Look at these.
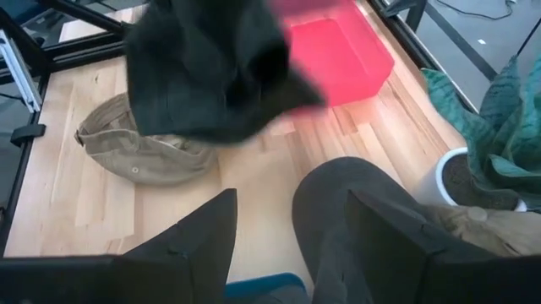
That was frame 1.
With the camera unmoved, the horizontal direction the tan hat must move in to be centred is right.
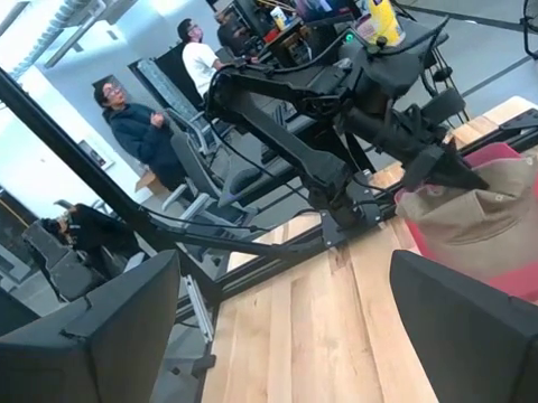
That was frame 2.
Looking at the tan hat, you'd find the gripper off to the left in this shot.
